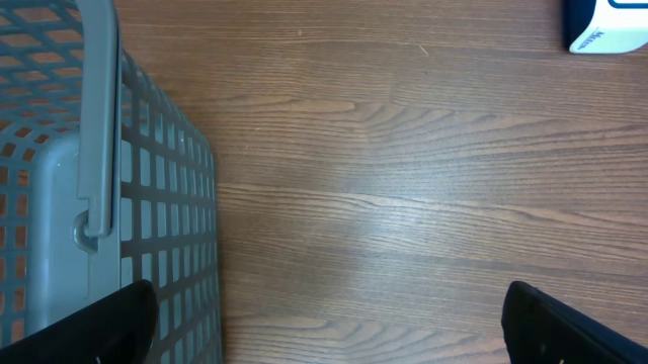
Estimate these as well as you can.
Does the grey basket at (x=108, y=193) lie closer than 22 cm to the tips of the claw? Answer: Yes.
